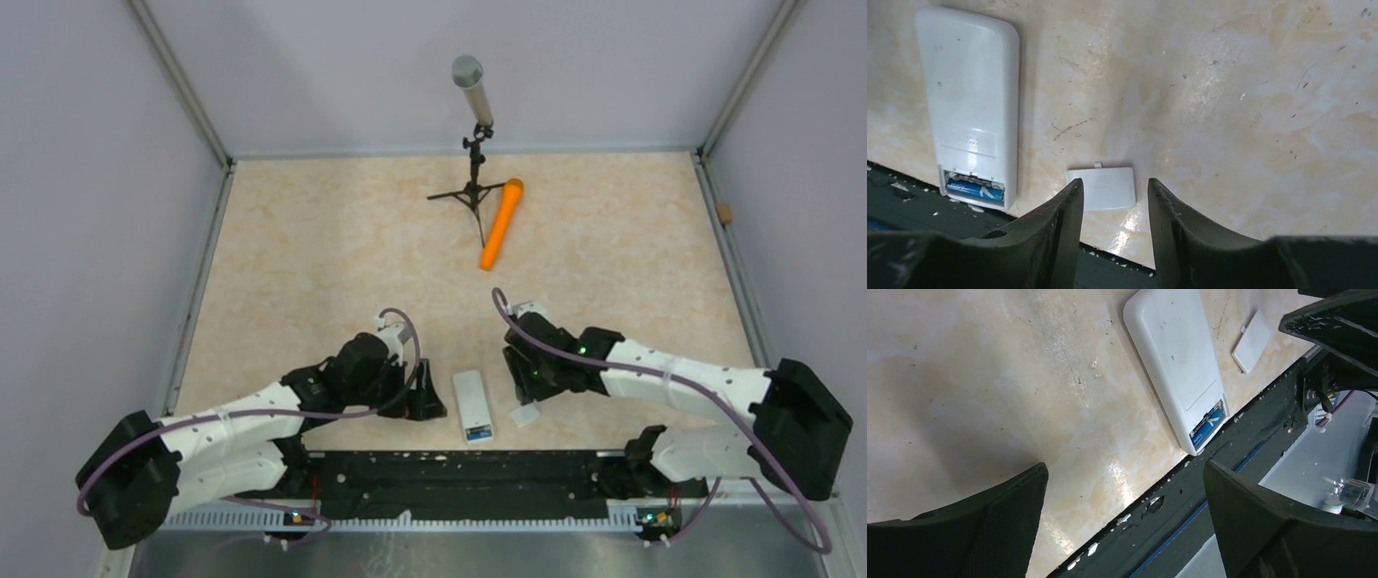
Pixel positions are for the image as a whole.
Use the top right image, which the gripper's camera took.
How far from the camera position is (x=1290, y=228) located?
0.19 metres

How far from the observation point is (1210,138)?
0.17 m

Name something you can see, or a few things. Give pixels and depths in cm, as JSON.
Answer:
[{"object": "loose white cover", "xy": [1102, 188], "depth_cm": 19.1}]

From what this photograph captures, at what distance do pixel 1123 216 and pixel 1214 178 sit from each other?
7.4 cm

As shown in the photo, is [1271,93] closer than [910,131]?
Yes

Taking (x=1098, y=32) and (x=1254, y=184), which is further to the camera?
(x=1254, y=184)

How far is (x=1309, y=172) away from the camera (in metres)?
0.17

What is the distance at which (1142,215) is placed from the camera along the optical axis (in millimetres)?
201

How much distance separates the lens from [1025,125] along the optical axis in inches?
7.02

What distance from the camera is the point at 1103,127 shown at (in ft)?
0.57

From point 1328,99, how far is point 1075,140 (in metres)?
0.16

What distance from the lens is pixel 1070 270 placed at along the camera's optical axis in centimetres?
10.1

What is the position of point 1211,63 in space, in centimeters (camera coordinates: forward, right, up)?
(14.8, 5.1, 4.7)

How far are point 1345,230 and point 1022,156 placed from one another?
9.53 inches

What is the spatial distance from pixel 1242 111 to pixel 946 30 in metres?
0.17

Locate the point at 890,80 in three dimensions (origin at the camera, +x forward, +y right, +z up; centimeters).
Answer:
(17.3, -15.6, 4.4)

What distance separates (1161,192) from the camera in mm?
116

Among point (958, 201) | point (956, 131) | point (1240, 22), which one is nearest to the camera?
point (1240, 22)
